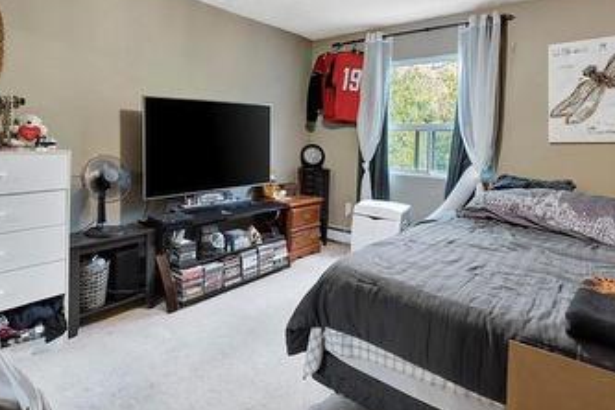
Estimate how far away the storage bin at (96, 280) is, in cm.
240.2
